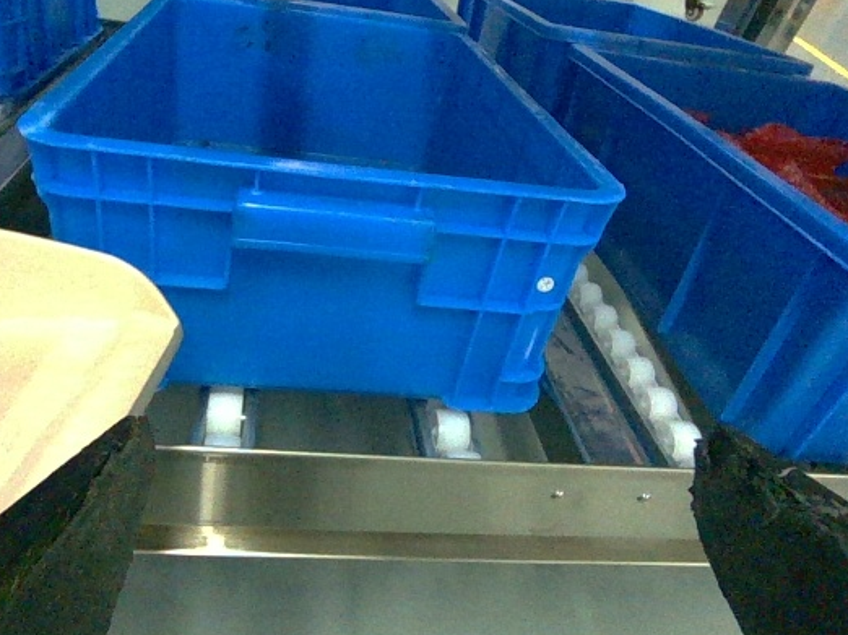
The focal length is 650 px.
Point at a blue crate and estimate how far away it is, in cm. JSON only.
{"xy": [356, 210], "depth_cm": 33.3}
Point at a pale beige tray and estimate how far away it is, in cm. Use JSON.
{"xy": [59, 340], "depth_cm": 28.3}
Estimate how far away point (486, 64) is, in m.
0.621
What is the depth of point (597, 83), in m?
0.674
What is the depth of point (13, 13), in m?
0.783
